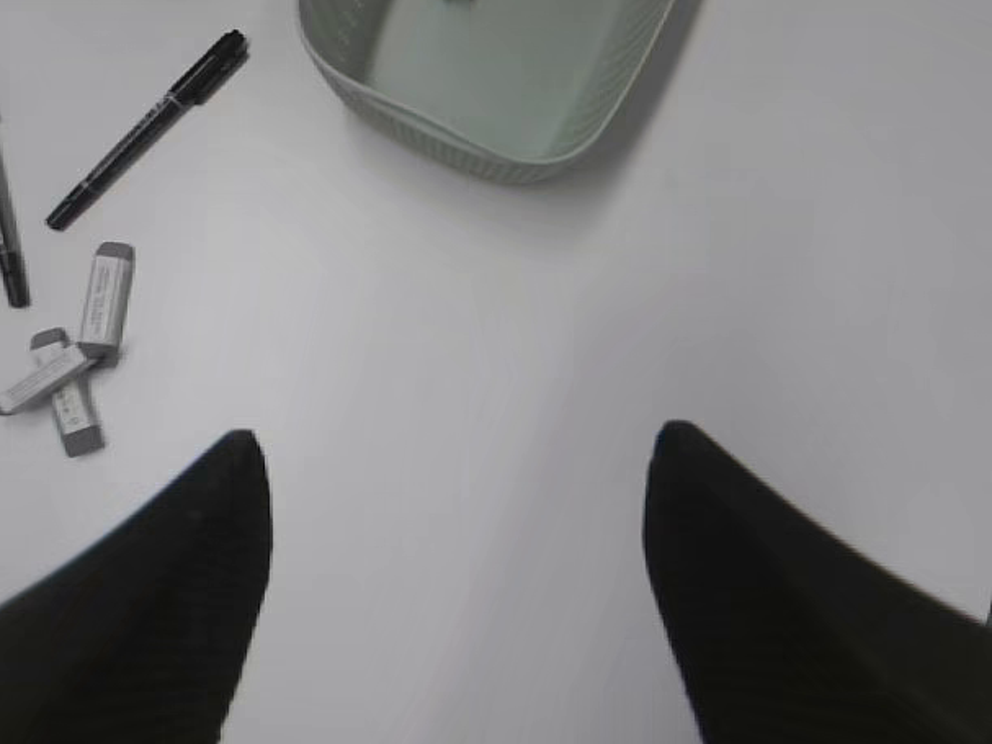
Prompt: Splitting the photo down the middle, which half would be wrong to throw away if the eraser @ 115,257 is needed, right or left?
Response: Left

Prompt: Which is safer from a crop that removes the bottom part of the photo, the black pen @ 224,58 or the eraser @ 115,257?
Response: The black pen

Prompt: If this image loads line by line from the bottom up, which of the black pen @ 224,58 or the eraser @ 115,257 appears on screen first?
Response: The eraser

